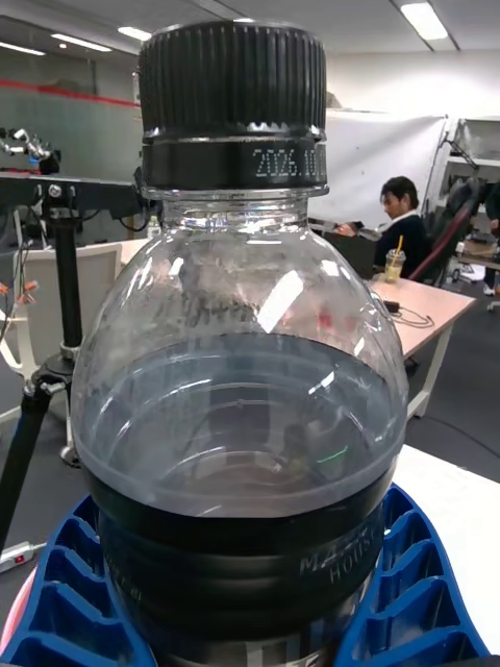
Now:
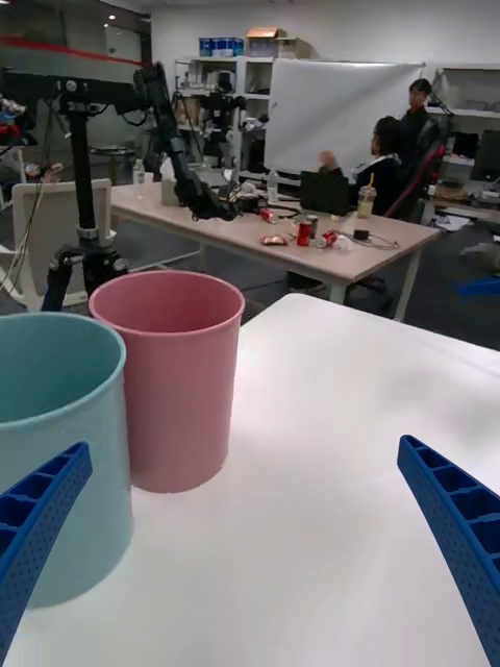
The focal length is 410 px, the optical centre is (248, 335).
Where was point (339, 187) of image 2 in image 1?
[364, 250]
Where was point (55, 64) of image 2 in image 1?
[83, 110]
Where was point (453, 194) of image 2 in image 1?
[483, 251]
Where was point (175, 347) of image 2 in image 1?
out of view
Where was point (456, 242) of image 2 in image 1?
[482, 294]
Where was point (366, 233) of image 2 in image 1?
[396, 306]
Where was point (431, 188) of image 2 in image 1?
[460, 245]
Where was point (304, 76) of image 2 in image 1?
[325, 125]
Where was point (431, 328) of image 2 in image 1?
[462, 397]
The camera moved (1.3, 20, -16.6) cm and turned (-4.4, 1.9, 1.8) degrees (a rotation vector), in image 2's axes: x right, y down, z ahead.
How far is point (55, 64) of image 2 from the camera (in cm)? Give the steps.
Same point in image 1: (83, 110)
Lens distortion: small
With the camera's turn undone = (83, 110) rotated by (4.4, -1.9, -1.8) degrees = (51, 69)
Shift in y = 69 - 64 = 5 px, too small to triangulate
Estimated depth: about 630.0 cm
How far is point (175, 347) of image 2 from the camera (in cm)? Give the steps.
Same point in image 1: out of view, so can't triangulate
Estimated depth: about 38.3 cm
